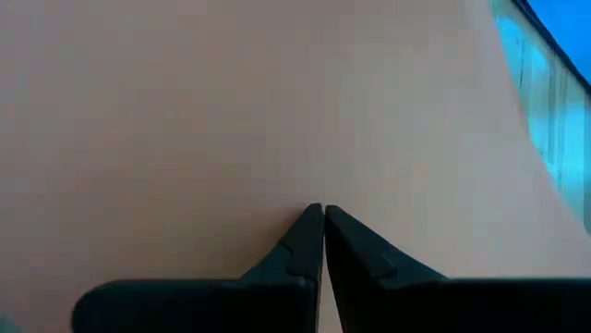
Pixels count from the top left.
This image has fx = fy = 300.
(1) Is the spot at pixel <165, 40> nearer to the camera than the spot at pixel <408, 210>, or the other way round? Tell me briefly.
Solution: The spot at pixel <165, 40>, it seems.
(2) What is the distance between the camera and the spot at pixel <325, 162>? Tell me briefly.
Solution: The camera is 104 mm from the spot at pixel <325, 162>.
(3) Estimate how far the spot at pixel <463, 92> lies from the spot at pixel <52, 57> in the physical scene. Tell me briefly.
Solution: They're about 159 mm apart.
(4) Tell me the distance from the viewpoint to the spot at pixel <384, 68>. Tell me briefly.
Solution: Depth: 122 mm.
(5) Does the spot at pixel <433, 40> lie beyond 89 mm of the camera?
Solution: yes
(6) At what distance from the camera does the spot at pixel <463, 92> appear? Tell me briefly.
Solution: I'd say 145 mm.
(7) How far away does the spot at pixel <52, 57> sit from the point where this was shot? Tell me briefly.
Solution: About 72 mm.
